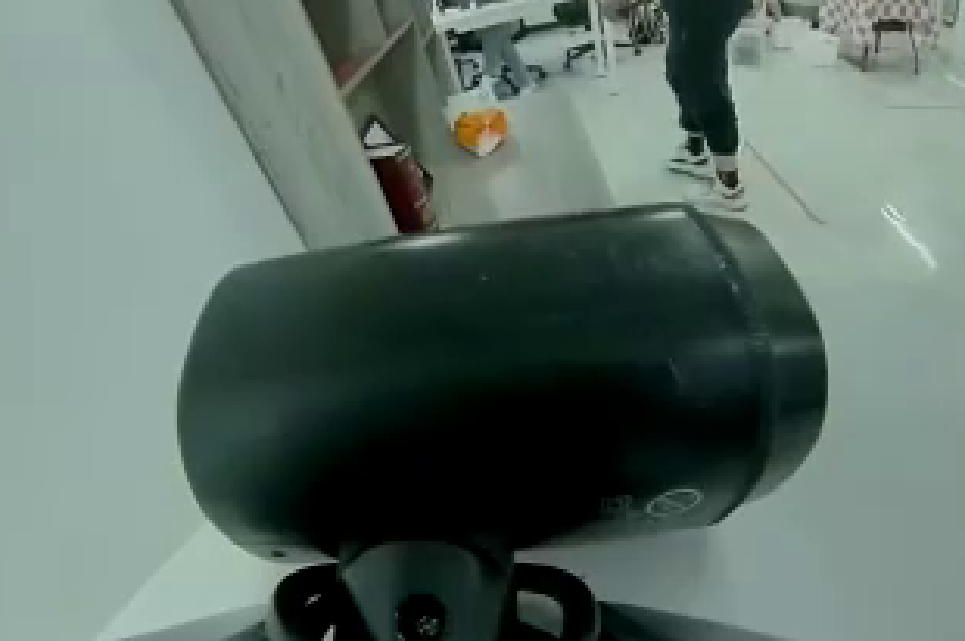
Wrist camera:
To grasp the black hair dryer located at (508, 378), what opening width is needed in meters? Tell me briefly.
Maybe 0.060m.
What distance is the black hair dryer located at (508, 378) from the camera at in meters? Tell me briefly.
It's 0.074m away.
